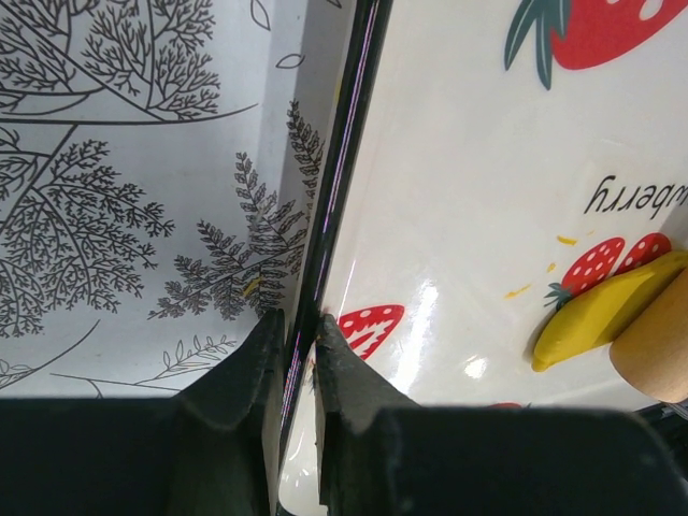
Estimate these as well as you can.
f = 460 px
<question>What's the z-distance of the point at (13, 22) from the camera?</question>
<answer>~7.9 cm</answer>
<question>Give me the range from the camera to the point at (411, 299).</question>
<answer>~17.4 cm</answer>
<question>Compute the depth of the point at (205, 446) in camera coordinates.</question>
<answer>~4.3 cm</answer>
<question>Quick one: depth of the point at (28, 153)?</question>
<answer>~9.1 cm</answer>
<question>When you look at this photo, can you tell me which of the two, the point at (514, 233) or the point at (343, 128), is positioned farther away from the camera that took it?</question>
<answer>The point at (514, 233)</answer>
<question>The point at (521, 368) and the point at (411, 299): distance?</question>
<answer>~10.8 cm</answer>
